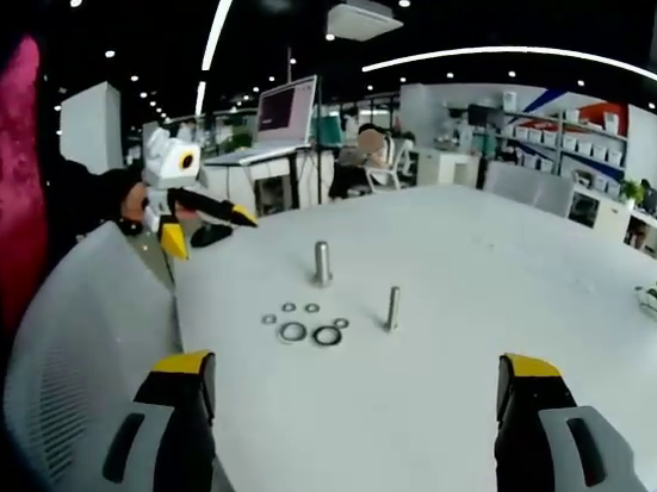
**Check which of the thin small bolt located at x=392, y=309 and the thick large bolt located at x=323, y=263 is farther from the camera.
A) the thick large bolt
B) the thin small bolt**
A

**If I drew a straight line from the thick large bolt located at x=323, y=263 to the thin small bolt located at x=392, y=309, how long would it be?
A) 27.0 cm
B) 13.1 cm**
B

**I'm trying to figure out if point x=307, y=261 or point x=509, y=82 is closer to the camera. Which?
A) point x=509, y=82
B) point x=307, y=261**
B

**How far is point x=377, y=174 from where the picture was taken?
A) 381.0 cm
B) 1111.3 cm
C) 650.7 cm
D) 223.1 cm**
D

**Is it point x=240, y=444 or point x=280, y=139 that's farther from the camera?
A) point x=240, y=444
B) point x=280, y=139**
B

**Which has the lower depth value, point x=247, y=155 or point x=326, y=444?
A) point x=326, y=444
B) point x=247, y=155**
A

